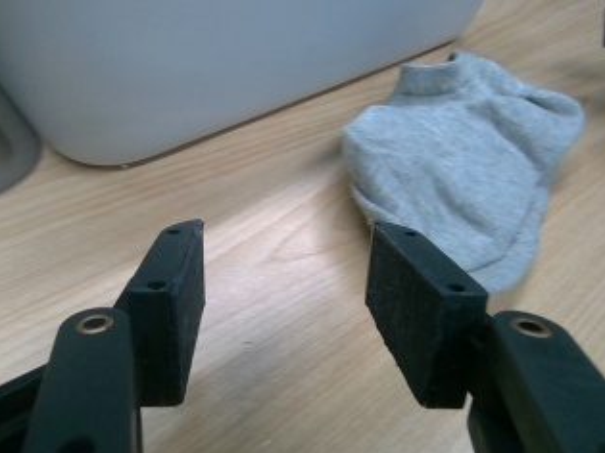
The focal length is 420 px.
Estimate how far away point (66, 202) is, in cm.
15.4
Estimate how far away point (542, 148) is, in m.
0.18
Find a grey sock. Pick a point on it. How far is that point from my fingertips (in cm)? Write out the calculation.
Where the fingertips would meet: pixel (283, 258), depth: about 11.4 cm
Grey sock: pixel (456, 148), depth: about 17.6 cm
Ahead = object depth - fingertip depth = 17.6 - 11.4 = 6.2 cm
Right of the fingertips: about 7.8 cm
Down from the fingertips: about -4.2 cm
Distance = sqrt(ahead^2 + right^2 + down^2) = sqrt(6.2^2 + 7.8^2 + (-4.2)^2) = 10.8 cm
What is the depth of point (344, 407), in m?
0.12
